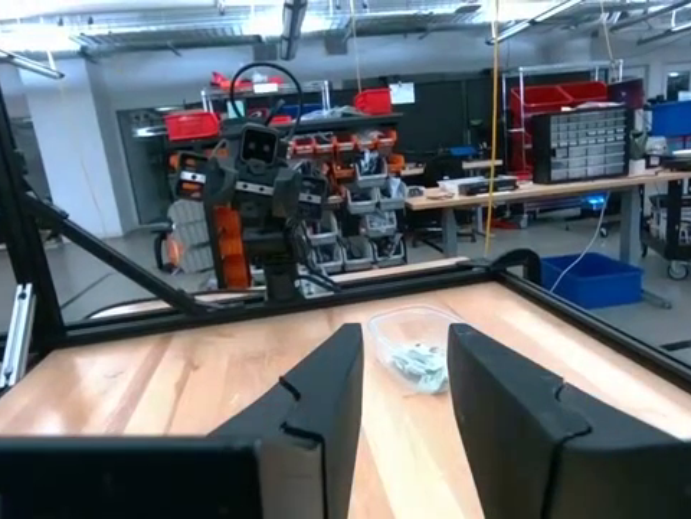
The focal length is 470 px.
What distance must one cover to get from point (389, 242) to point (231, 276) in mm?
946

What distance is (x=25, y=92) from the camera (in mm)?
4993

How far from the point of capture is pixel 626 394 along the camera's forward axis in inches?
17.04

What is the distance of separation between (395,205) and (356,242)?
0.282 meters

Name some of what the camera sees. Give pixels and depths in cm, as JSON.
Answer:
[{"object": "shallow oval tub", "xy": [412, 346], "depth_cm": 58.9}]

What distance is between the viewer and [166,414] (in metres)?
0.501

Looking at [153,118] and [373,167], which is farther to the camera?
[153,118]

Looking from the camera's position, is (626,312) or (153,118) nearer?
(626,312)

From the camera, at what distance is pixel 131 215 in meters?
5.344

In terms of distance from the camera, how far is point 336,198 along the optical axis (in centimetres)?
234.4

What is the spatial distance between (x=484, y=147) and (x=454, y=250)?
240.4 cm

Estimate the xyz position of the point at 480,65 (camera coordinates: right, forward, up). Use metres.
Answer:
(1.461, 5.002, 2.097)

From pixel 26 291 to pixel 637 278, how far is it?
2900 millimetres

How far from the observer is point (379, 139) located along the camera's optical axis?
2.296m

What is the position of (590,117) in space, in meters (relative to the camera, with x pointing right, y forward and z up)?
(1.343, 2.500, 0.775)

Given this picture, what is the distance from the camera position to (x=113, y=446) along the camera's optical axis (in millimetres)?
36

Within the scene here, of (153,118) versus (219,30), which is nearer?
(219,30)

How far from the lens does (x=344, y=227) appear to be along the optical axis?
2.439 metres
